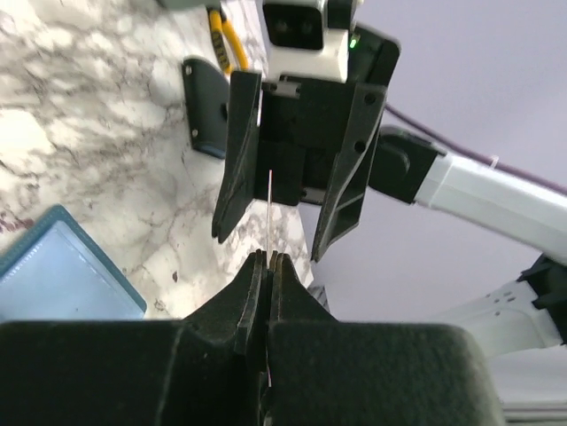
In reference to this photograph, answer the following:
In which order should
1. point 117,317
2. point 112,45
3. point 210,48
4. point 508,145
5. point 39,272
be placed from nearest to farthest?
point 39,272
point 117,317
point 112,45
point 210,48
point 508,145

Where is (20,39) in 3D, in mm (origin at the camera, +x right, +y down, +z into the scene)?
(-166, -111, 214)

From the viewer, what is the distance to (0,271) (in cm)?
17.4

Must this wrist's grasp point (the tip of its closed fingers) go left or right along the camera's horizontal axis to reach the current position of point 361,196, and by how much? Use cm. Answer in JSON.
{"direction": "right", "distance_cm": 6.2}

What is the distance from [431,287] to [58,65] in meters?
0.716

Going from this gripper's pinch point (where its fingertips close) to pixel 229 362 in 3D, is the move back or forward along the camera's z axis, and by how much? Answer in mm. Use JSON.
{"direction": "back", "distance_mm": 102}

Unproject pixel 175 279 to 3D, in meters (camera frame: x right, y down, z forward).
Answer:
(-0.101, 0.056, 0.315)

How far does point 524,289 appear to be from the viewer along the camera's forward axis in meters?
0.375

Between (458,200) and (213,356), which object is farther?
(458,200)

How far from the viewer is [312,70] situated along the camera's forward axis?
256 millimetres

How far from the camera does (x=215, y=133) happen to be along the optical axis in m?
0.391

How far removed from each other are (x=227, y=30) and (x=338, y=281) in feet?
1.754

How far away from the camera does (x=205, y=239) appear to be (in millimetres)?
376

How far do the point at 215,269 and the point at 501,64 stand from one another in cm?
62.5

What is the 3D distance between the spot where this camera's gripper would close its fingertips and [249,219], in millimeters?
348

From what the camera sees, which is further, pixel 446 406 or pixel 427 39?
pixel 427 39

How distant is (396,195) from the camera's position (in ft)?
1.073

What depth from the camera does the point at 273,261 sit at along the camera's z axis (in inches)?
5.10

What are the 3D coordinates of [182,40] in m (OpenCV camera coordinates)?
(-0.122, -0.208, 0.406)

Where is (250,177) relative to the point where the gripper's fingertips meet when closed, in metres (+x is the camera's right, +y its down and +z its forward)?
(-0.021, -0.049, 0.115)

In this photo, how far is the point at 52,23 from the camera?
23.8 centimetres

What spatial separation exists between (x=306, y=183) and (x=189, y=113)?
18.2 cm

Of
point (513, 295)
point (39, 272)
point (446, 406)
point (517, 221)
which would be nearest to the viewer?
point (446, 406)

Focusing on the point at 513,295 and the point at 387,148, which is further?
the point at 513,295

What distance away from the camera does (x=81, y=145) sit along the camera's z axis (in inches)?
9.55

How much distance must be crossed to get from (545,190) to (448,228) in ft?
1.259

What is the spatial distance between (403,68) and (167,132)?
20.53 inches
